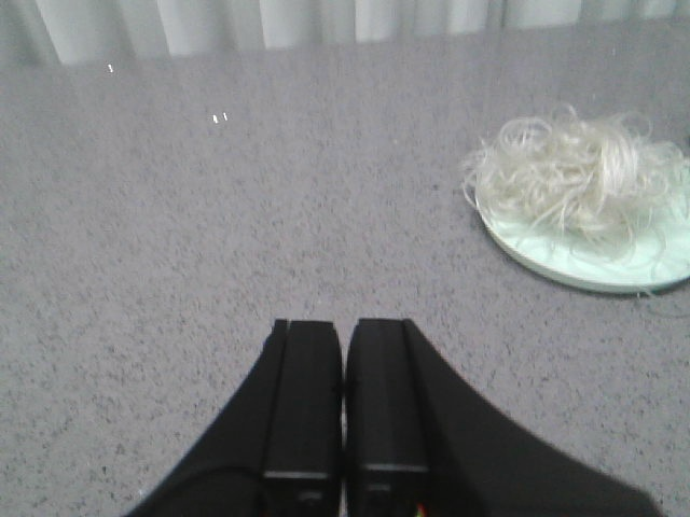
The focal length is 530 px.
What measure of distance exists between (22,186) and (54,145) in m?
0.072

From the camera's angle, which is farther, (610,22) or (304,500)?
(610,22)

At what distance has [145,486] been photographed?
0.298 m

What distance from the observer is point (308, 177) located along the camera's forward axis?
0.502m

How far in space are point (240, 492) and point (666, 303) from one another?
1.240ft

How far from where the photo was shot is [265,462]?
72mm

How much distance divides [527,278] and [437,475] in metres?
0.338

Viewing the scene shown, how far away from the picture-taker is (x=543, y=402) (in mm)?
318

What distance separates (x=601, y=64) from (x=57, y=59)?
713 mm

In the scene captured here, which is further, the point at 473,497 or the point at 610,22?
the point at 610,22

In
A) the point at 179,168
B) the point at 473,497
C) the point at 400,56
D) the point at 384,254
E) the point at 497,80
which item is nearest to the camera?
the point at 473,497

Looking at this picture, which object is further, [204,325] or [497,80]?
[497,80]

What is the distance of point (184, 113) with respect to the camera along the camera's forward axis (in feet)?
1.996

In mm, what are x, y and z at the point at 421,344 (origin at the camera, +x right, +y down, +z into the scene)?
(15, 21, 103)

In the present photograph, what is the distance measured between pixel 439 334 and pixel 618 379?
11.0 cm

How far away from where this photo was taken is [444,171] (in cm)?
49.3

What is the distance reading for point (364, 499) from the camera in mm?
76

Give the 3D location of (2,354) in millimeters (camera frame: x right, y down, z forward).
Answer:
(-240, 84, 372)

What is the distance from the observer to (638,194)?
35.0cm

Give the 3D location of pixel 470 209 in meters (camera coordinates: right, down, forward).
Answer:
(0.106, -0.021, 0.451)

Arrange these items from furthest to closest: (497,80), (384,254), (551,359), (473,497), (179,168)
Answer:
1. (497,80)
2. (179,168)
3. (384,254)
4. (551,359)
5. (473,497)

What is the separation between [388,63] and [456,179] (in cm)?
25.6

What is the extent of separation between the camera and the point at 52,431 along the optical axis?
327 mm
